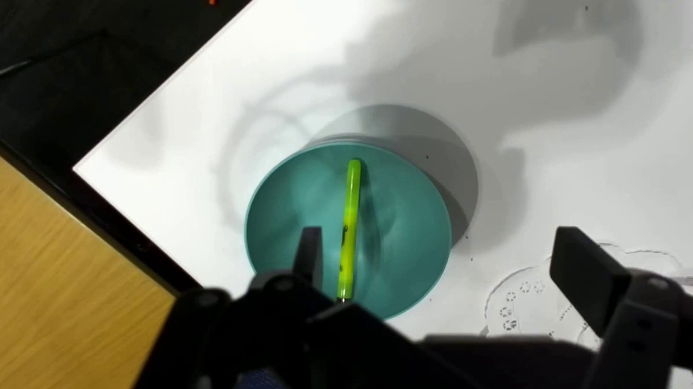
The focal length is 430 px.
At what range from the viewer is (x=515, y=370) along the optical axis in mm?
86

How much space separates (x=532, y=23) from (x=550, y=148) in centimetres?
11.3

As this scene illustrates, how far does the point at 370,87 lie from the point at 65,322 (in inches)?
15.47

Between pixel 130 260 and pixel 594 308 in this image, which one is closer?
pixel 594 308

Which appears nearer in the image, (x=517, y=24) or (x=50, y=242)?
(x=517, y=24)

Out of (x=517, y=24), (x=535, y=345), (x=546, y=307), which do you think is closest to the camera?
(x=535, y=345)

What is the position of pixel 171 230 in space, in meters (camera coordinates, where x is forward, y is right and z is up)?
(0.419, -0.170, -0.035)

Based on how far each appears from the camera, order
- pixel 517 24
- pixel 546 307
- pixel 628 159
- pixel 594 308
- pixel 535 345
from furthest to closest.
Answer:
pixel 546 307, pixel 628 159, pixel 517 24, pixel 594 308, pixel 535 345

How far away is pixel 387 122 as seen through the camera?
0.382 metres

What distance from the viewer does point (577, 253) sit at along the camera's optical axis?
140 mm

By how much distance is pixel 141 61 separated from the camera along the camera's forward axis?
1.065 metres

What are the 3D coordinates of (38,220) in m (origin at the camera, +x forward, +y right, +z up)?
(0.403, -0.286, -0.024)

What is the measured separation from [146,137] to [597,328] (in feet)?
1.219

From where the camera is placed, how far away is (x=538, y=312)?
458 mm

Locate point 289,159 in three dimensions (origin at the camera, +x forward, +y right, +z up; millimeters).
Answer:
(321, -43, 26)

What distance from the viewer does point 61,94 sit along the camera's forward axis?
1093mm

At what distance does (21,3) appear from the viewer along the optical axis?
1015 millimetres

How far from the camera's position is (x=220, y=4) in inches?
39.80

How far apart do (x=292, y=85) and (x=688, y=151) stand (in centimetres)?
37.2

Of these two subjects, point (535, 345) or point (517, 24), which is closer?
point (535, 345)

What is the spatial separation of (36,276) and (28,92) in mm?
895

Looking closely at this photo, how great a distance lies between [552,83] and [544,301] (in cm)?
22.9

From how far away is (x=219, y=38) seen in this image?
1.157 ft
